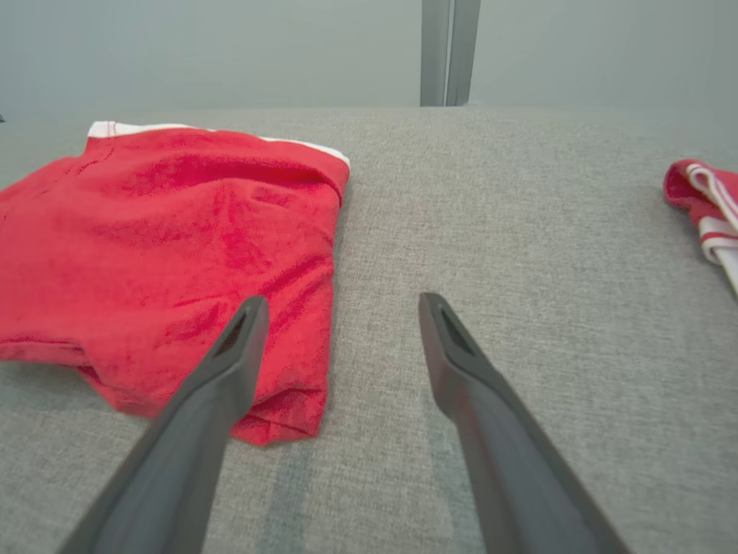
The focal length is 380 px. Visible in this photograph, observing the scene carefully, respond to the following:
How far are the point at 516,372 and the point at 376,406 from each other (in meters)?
0.053

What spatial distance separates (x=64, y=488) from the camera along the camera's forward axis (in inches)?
4.75

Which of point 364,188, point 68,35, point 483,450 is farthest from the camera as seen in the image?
point 68,35

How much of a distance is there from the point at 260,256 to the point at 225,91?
628 millimetres

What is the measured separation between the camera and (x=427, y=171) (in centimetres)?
23.6

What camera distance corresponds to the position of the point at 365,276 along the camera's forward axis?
0.177 m

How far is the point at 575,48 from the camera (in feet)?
1.687

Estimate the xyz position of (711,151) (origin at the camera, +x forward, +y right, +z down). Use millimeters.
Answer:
(246, 211, -77)

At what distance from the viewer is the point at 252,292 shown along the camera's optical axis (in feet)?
0.466

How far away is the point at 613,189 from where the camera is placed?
216 millimetres

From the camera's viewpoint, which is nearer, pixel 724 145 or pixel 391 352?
pixel 391 352

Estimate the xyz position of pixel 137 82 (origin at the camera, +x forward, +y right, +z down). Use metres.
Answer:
(0.663, -0.434, -0.368)

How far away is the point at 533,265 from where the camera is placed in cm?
17.9

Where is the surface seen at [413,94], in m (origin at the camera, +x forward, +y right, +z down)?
(0.595, 0.068, -0.283)

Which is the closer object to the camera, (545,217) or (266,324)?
(266,324)

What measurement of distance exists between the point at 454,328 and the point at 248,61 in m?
0.660

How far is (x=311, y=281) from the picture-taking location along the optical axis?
14.7 centimetres

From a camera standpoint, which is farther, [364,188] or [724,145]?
[724,145]

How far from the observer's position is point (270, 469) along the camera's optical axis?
12.4 cm

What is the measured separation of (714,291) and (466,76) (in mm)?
504

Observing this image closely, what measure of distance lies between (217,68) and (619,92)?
0.615 meters

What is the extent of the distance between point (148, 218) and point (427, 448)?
13.9 centimetres

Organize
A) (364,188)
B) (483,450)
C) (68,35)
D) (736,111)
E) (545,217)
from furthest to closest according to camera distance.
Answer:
(68,35) > (736,111) > (364,188) > (545,217) > (483,450)
